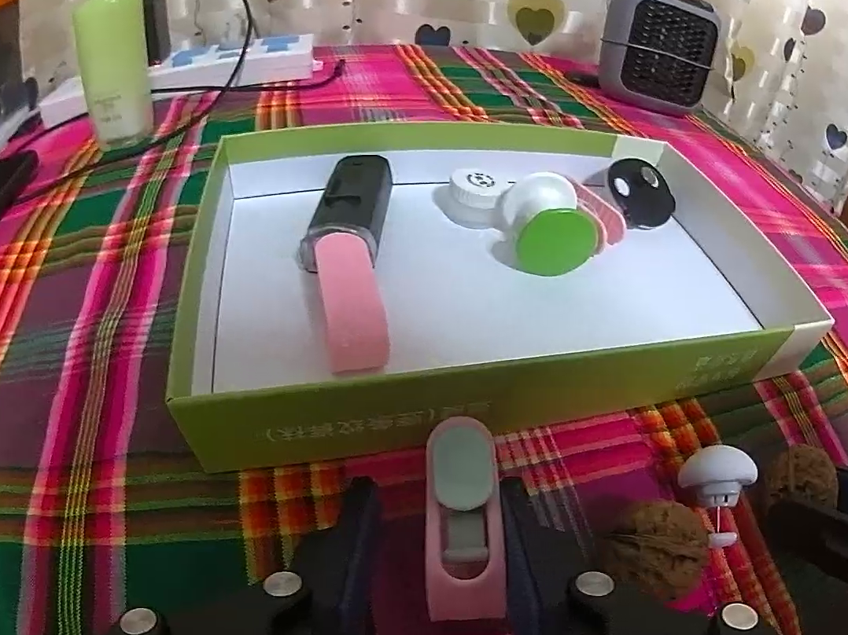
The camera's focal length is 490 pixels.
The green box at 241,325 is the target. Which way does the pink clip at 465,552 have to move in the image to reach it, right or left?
Left

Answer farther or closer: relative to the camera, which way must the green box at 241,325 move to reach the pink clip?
Closer

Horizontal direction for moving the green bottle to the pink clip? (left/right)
Right

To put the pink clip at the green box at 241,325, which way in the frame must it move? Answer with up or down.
Up

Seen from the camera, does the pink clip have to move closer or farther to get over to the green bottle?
Farther

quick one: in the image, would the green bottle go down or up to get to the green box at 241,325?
Down

